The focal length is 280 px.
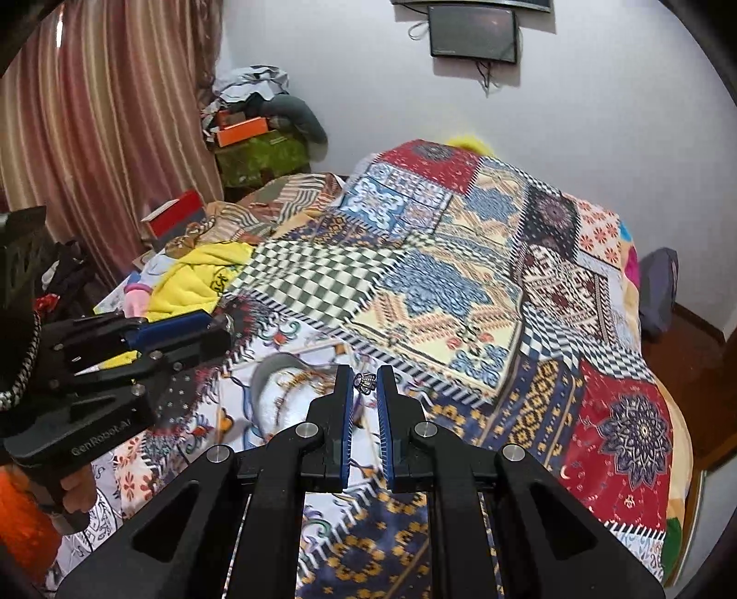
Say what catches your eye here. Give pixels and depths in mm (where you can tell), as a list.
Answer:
- red box (178, 217): 1008 mm
- grey dish (271, 364): 258 mm
- striped curtain (105, 138)

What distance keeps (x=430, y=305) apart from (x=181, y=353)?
24.5 cm

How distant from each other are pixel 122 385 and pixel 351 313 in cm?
24.9

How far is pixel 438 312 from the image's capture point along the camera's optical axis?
29.3 cm

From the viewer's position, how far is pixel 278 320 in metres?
0.326

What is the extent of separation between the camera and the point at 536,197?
0.554 m

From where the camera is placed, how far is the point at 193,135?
1.324 metres

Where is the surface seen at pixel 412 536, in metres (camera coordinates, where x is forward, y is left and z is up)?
(0.165, -0.042, -0.181)

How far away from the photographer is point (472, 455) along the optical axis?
0.068m

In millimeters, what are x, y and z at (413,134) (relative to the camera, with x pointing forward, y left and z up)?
(1283, -283, 892)

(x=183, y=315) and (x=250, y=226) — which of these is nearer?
(x=183, y=315)

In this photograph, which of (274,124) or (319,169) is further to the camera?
(319,169)

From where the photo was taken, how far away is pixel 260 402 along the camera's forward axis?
23.3 centimetres

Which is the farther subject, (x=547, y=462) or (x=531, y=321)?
(x=531, y=321)

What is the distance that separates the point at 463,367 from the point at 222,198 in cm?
186.8

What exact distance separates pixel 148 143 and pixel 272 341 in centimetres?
178.7

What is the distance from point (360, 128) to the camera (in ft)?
4.581

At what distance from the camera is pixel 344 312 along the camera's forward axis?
0.321m
